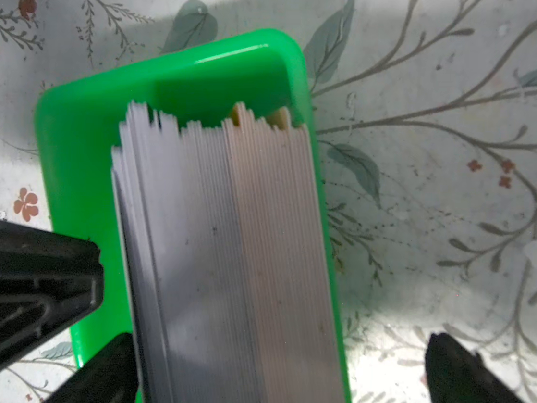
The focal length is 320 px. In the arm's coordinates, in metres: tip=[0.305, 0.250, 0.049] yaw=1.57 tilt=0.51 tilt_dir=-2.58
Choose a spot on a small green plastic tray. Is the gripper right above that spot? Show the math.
Small green plastic tray: at (165, 85)
Spot straight below the gripper: (282, 351)
Offset right in the picture ≈ -0.038 m
Offset up in the picture ≈ 0.074 m
Picture right, in the arm's axes = (cos(yaw), sin(yaw)) = (cos(1.57), sin(1.57)) = (0.001, 1.000)
Picture up, in the arm's axes = (-sin(yaw), cos(yaw)) = (-1.000, 0.001)
Move = offset right × picture right + offset up × picture up = -0.038 × (0.001, 1.000) + 0.074 × (-1.000, 0.001) = (-0.074, -0.038) m
Goal = tip + move = (0.305, 0.250) + (-0.074, -0.038) = (0.231, 0.212) m
Length of the move = √((-0.074)² + (-0.038)²) = 0.083 m
Lined up (within 0.02 m)? 0.083 ≥ 0.02, so no
